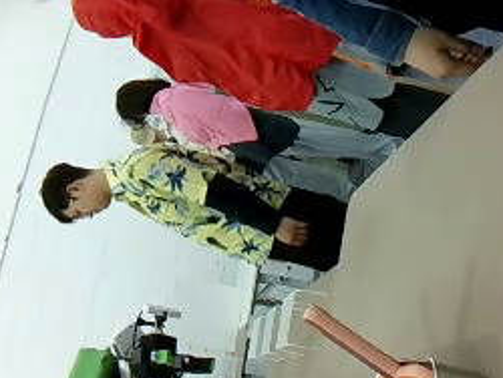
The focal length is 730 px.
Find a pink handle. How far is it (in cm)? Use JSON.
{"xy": [373, 358], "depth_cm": 67.9}
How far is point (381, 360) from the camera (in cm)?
67.7
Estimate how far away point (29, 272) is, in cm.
429.8
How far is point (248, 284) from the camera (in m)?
4.765
